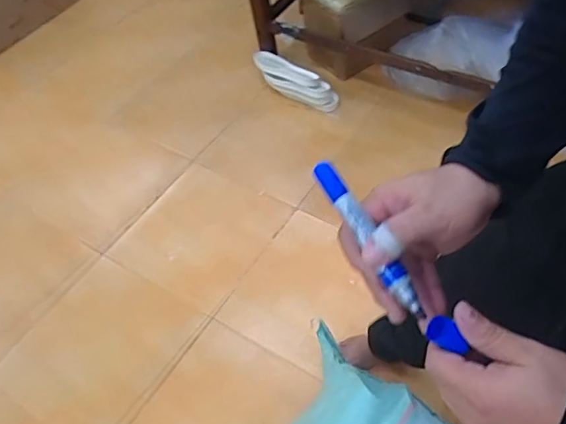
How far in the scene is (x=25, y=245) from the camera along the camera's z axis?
1482 millimetres

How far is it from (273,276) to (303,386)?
0.29 m

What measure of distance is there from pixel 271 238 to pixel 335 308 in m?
0.27

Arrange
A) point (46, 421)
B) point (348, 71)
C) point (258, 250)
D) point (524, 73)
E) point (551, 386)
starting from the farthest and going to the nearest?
point (348, 71), point (258, 250), point (46, 421), point (524, 73), point (551, 386)

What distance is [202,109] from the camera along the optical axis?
68.94 inches

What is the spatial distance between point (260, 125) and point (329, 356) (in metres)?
0.92

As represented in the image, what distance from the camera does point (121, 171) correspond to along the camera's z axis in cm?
159.0

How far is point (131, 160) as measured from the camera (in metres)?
1.60

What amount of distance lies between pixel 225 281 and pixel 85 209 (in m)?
0.51

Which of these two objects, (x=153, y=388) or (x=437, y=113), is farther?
(x=437, y=113)

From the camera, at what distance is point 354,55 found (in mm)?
1663

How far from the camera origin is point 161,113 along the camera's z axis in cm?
172.0

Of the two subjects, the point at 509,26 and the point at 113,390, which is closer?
the point at 113,390

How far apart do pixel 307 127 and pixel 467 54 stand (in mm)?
545

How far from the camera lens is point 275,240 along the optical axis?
4.554 ft

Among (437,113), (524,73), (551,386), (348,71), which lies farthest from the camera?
(348,71)

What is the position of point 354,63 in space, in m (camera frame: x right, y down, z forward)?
(0.247, -0.508, 1.683)

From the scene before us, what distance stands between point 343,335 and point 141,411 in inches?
19.25

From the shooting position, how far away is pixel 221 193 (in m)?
1.49

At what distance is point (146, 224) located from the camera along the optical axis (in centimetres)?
143.8

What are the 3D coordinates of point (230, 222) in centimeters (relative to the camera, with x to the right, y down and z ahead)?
(-14.2, 3.0, 142.2)

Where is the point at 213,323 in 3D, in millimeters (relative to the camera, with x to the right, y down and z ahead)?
(-167, 275, 1263)

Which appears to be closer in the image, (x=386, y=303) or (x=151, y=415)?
(x=386, y=303)
